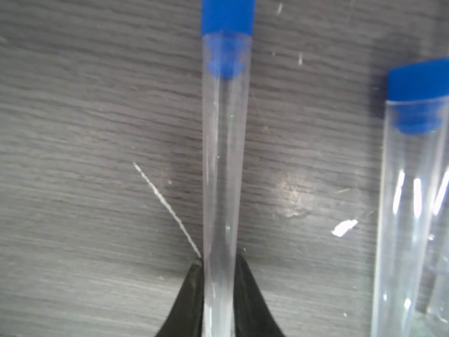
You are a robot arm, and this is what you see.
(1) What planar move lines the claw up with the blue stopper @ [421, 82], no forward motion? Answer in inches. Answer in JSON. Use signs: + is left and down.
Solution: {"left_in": -2.5, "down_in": -3.3}
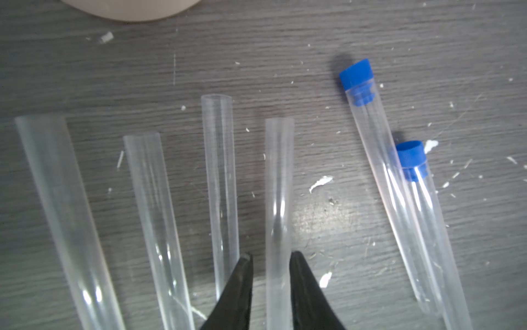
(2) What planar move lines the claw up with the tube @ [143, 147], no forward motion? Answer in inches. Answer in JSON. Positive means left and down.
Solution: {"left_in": 2.6, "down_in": -1.9}
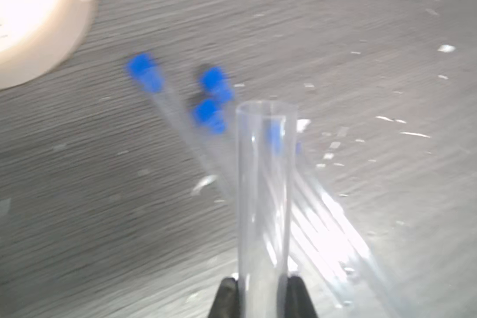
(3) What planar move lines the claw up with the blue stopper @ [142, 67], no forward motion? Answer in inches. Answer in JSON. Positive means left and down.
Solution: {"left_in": 2.7, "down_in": -1.6}
